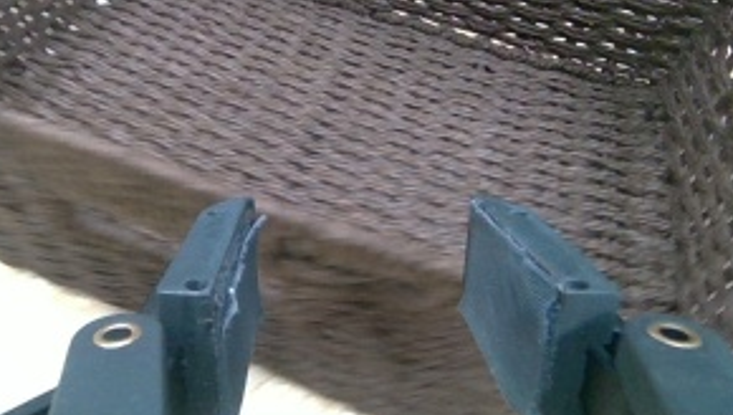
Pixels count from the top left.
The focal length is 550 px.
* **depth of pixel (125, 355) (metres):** 0.062
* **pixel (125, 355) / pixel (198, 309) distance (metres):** 0.011
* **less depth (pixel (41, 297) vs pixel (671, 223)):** pixel (41, 297)
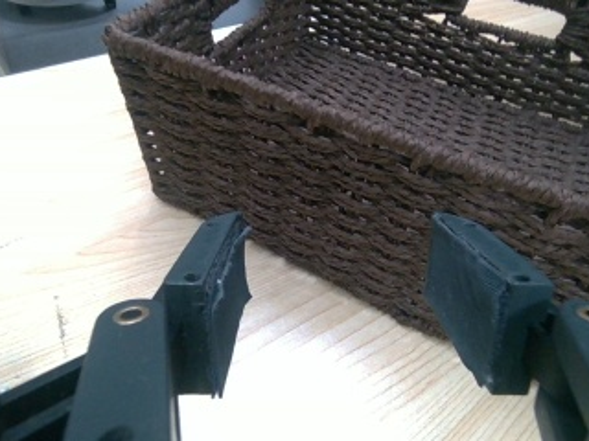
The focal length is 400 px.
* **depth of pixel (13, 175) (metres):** 0.296
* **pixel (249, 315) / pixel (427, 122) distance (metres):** 0.228
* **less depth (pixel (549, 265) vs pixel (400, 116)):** pixel (549, 265)
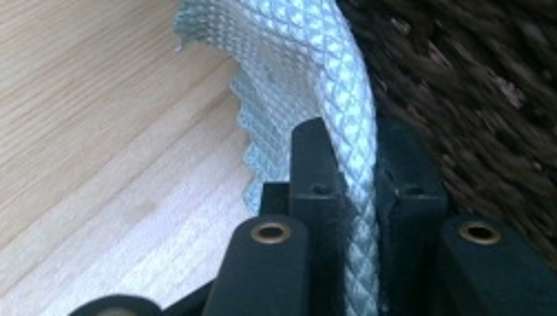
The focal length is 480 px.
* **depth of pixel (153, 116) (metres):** 0.159
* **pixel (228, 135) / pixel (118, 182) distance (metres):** 0.037
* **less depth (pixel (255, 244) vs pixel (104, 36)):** pixel (255, 244)
